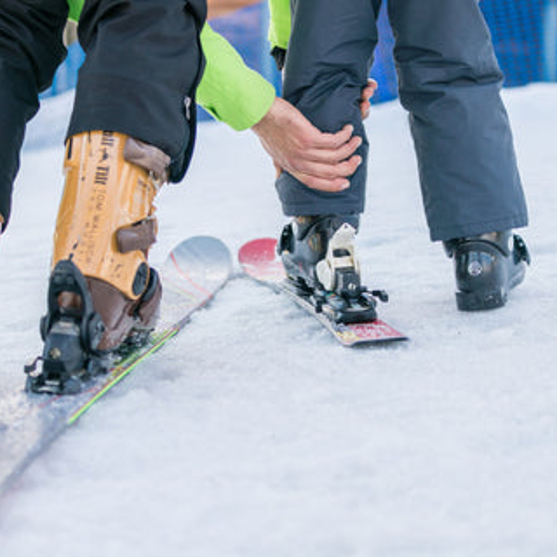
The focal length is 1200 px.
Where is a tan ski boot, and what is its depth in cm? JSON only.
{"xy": [100, 256], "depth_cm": 167.5}
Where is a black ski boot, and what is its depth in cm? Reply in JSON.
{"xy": [328, 268], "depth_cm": 209.7}
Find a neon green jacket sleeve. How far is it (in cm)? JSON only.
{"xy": [232, 84], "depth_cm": 188.0}
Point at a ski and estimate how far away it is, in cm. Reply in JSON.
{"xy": [40, 415], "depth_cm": 155.8}
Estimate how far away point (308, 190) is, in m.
2.139
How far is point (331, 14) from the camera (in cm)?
212.1
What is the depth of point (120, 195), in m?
1.697
